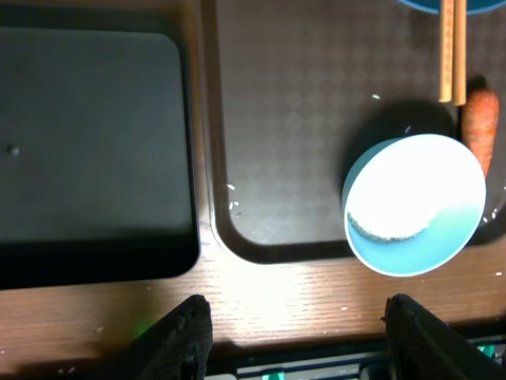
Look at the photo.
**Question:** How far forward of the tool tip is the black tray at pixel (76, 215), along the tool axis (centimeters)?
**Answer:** ~16.4 centimeters

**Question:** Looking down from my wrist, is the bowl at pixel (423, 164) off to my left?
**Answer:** no

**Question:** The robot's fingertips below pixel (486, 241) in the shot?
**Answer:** yes

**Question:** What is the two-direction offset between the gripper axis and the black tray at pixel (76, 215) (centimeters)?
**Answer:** 17.5 centimeters left, 6.6 centimeters down

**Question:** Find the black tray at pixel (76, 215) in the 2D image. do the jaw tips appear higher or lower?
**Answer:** lower

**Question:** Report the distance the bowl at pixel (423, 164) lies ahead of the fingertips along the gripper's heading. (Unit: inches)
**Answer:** ~8.3 inches

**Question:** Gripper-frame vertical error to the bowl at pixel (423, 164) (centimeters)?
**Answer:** 3.9 centimeters down

